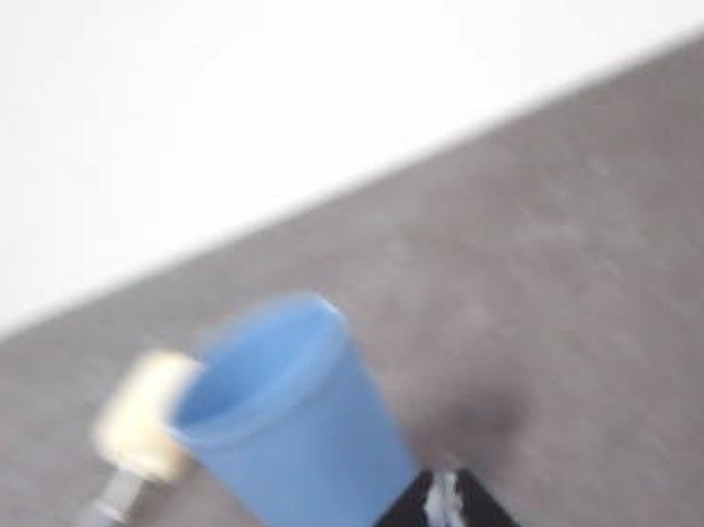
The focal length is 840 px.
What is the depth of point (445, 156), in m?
0.765
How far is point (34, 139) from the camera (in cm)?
87.1
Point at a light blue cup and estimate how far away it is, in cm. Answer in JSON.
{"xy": [282, 415], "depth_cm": 30.2}
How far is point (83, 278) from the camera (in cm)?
96.9
